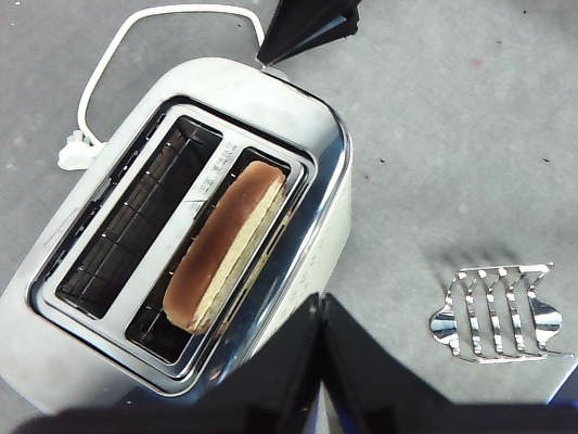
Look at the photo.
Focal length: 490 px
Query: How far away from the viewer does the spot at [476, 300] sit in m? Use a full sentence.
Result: Measured from the camera, the spot at [476, 300] is 0.455 m away.
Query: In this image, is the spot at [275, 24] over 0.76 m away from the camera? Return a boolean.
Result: False
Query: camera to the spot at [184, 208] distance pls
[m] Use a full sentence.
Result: Along the camera's viewing axis, the spot at [184, 208] is 0.320 m out.
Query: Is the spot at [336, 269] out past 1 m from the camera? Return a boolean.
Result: False
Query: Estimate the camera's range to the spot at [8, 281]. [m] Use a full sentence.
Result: The depth of the spot at [8, 281] is 0.511 m.
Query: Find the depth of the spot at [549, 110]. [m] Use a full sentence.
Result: In camera coordinates, the spot at [549, 110] has a depth of 0.509 m.
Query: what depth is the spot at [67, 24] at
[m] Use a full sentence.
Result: In this image, the depth of the spot at [67, 24] is roughly 0.611 m.
